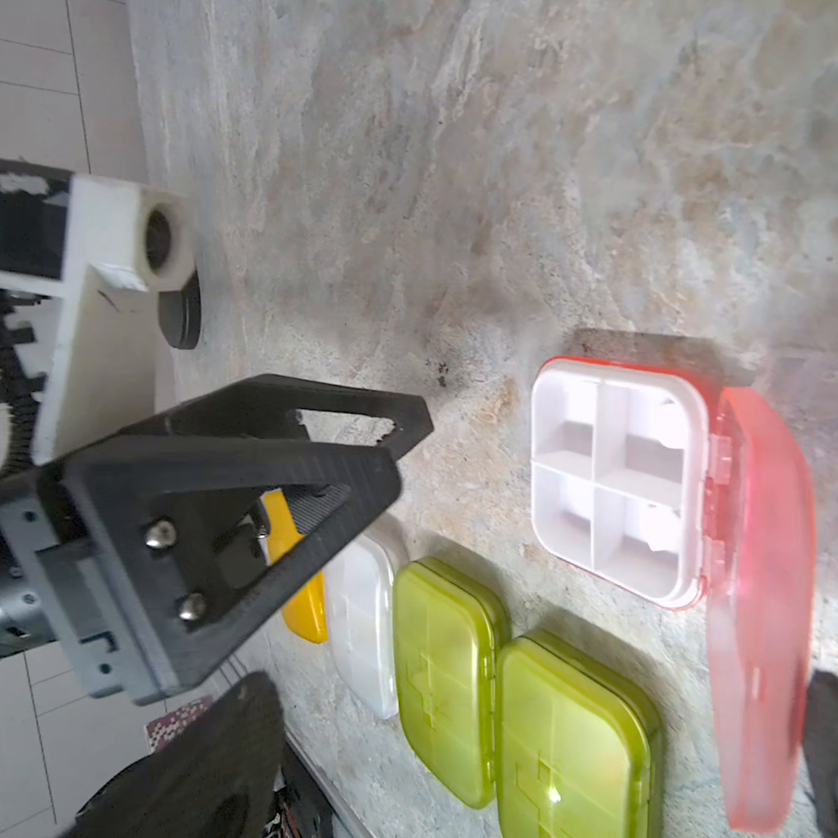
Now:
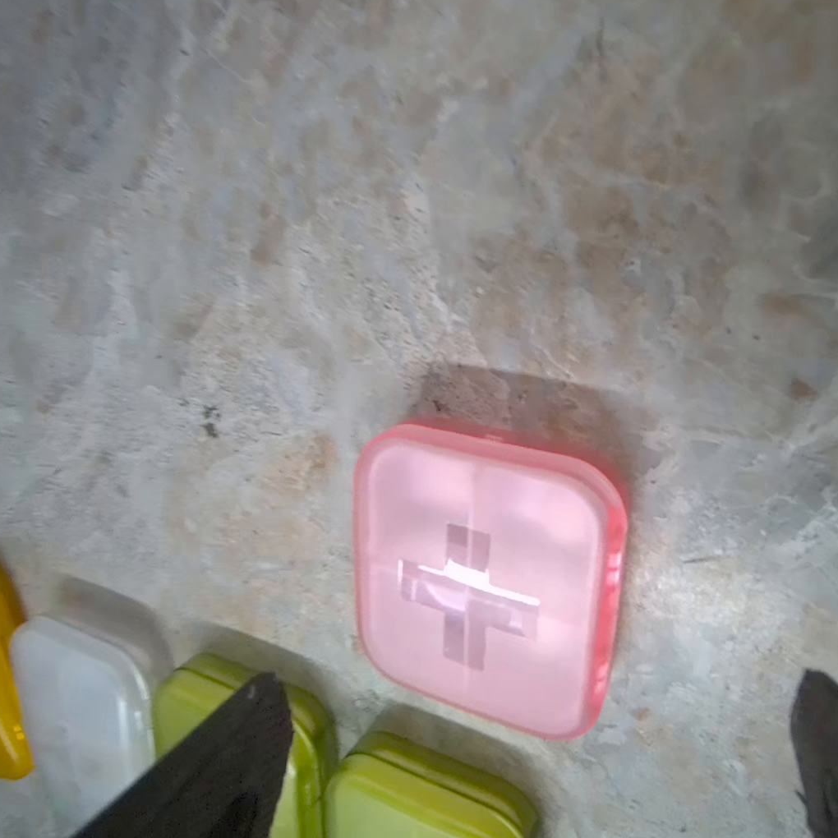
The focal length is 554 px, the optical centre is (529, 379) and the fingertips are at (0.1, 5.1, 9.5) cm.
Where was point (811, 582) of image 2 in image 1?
out of view
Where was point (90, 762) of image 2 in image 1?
[358, 633]
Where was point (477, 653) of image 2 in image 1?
[607, 547]
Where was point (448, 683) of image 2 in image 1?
[587, 568]
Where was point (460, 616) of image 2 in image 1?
[592, 512]
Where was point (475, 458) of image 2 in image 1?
[598, 373]
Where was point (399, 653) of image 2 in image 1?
[552, 543]
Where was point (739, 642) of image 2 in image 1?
[834, 553]
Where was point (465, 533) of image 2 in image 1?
[593, 442]
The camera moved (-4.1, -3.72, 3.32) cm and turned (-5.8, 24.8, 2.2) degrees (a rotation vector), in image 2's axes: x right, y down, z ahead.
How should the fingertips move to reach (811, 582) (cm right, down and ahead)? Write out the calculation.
In image 1: out of view, so can't triangulate
Estimated depth ~ 13.1 cm
Right of the camera ~ 6.7 cm
Down from the camera ~ 4.5 cm
Offset = (right, down, depth) - fingertips = (6.7, 4.5, 13.1) - (0.1, 5.1, 9.5) = (6.6, -0.6, 3.6) cm
Would the fingertips close on that exact spot? no
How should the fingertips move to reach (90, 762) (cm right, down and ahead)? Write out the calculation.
In image 1: (358, 633)
Lens distortion: small
Corrected for the turn = (358, 633) rotated by (5.8, -24.8, -2.2) degrees = (62, 638)
Shift in y = 638 - 762 = -124 px
Pixels from centre = 638 - 379 = 259 px
Depth = (focal length * move down - pixels from centre * move ahead) / shift = (554 * (-3.72) - 259 * 3.32) / (-124) = (-2060.88 - 859.88) / (-124) = -2920.76 / (-124) = 23.6 cm
Right of the camera ~ -18.8 cm
Down from the camera ~ 15.2 cm
Offset = (right, down, depth) - fingertips = (-18.8, 15.2, 23.6) - (0.1, 5.1, 9.5) = (-18.9, 10.1, 14.1) cm
Would the fingertips close on that exact spot? no
